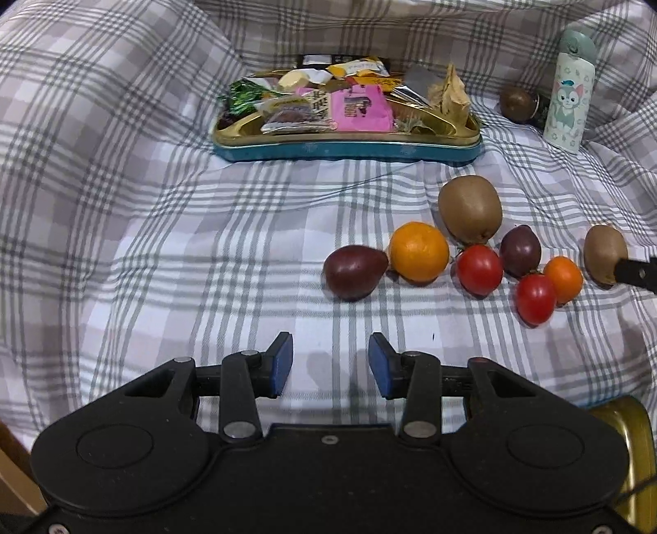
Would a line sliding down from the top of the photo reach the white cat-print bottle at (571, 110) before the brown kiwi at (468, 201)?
yes
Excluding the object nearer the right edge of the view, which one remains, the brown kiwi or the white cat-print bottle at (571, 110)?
the brown kiwi
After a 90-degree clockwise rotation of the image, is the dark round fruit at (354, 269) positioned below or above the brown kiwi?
above
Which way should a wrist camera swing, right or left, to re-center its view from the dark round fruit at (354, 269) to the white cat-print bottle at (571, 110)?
right
